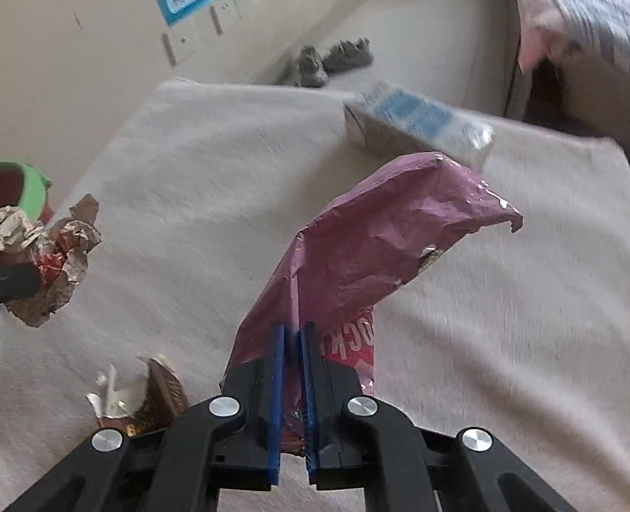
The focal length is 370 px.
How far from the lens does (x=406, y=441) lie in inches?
2.62

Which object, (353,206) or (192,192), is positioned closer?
(353,206)

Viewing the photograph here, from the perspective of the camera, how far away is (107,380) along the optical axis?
8.00 inches

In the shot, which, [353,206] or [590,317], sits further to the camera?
[590,317]

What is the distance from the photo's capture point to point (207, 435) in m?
0.067

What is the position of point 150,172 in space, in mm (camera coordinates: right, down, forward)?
(-149, -75, 307)

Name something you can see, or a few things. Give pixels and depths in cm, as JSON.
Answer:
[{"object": "brown chocolate wrapper", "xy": [149, 398], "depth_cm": 18.2}, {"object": "pink snack wrapper", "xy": [365, 254], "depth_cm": 12.6}, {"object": "paper wad", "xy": [39, 254], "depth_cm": 16.1}]

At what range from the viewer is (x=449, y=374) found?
7.72 inches

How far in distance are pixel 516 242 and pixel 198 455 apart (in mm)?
246

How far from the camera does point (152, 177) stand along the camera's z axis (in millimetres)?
304

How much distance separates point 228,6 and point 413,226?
95.1cm

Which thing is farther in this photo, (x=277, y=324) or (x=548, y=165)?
(x=548, y=165)

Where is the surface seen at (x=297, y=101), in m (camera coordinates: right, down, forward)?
(-0.016, -0.150, 0.336)

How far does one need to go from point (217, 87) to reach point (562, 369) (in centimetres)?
40.9

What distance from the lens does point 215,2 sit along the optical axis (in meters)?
0.735

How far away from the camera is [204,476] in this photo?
0.057 meters

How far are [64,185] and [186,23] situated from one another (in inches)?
18.07

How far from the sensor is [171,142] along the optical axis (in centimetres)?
32.6
